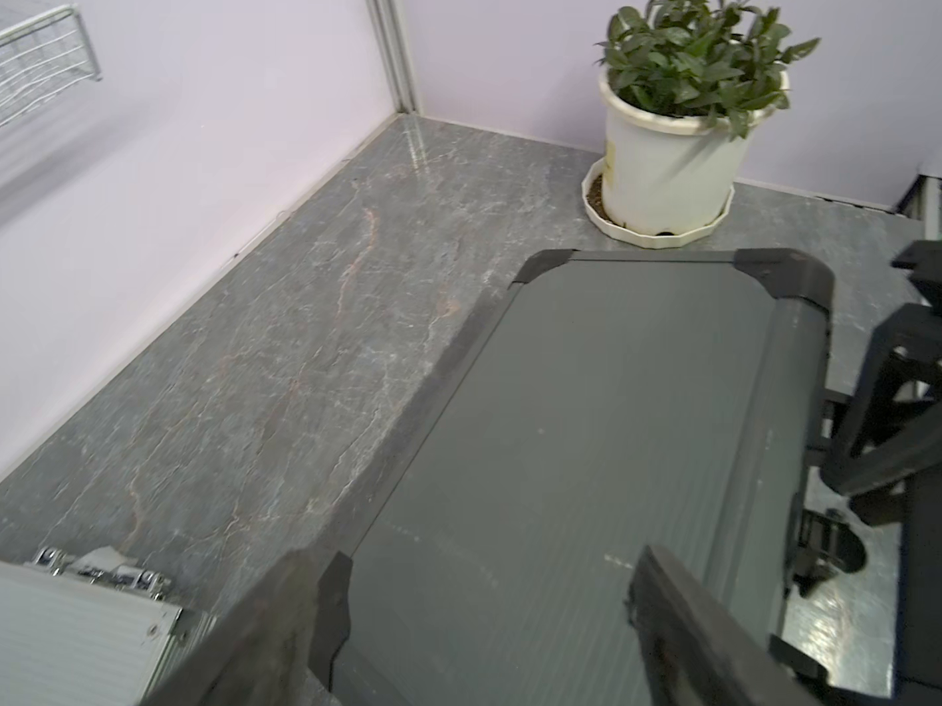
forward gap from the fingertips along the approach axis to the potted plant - 347 millimeters
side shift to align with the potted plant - right by 189 millimeters
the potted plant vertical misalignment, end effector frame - up by 88 millimeters
